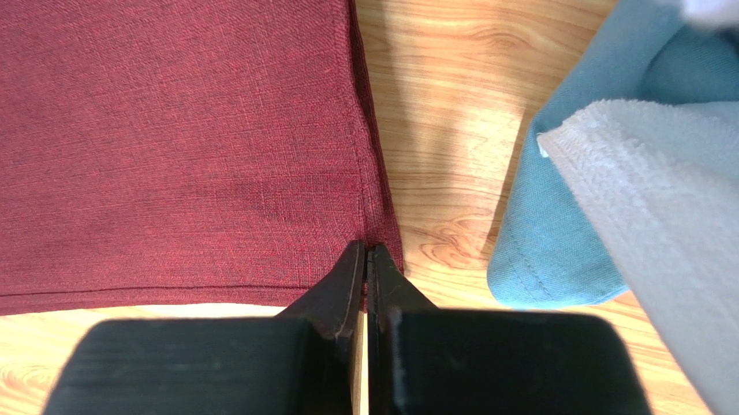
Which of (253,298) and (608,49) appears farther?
(253,298)

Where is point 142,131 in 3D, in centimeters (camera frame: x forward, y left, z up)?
(17.3, 10.4, 3.5)

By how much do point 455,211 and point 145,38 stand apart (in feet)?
0.499

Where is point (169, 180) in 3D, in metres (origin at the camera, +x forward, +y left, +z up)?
(0.181, 0.095, 0.013)

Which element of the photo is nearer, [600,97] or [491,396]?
[491,396]

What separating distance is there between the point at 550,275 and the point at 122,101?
7.88 inches

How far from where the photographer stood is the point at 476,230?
17.0cm

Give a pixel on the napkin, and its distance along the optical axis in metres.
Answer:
(174, 130), 0.170 metres

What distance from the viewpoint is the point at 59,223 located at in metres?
0.202

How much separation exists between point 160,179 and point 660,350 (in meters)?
0.260

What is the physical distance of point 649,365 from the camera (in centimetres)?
18.5

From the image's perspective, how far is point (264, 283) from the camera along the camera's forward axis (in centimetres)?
19.2

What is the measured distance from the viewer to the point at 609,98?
12.0 centimetres

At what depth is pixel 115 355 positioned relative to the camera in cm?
3.2

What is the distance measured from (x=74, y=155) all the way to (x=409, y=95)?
16.7 centimetres

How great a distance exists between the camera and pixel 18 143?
186 millimetres

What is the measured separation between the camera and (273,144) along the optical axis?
164 mm

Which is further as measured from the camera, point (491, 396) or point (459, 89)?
point (459, 89)
